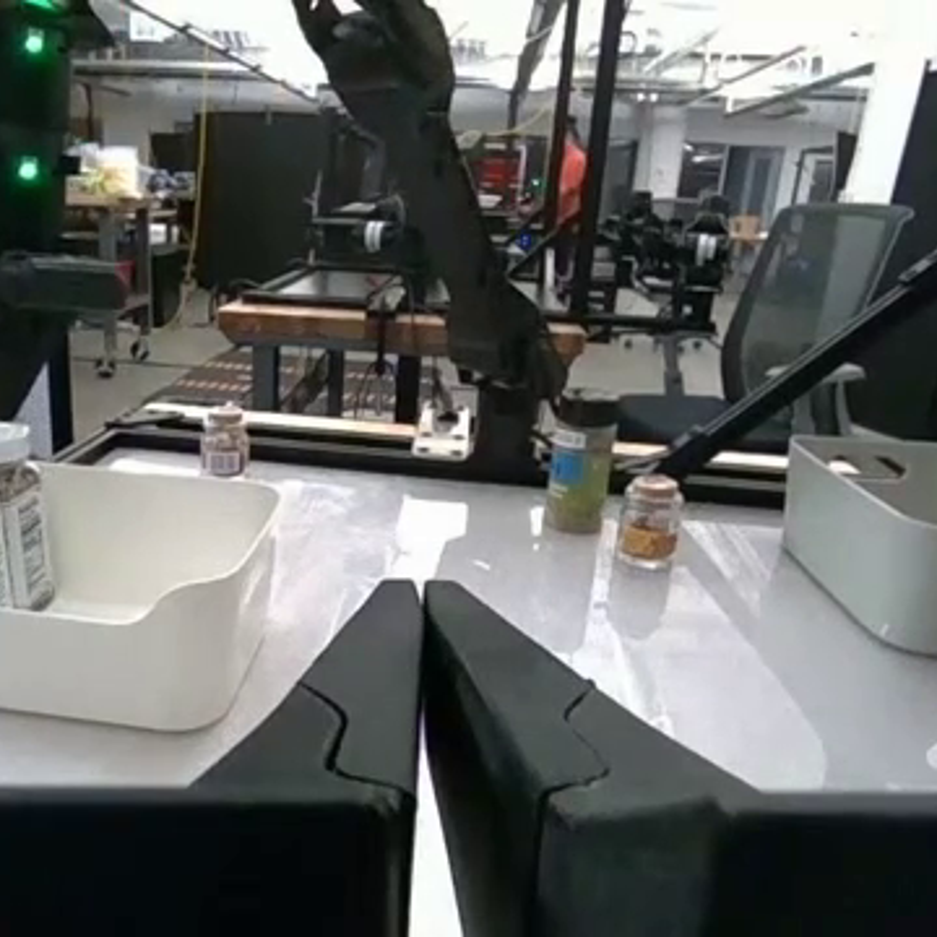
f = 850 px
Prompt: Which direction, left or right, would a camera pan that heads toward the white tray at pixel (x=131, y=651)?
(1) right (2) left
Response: (2) left

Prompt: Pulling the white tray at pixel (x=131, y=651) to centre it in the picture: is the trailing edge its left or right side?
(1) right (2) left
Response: (2) left

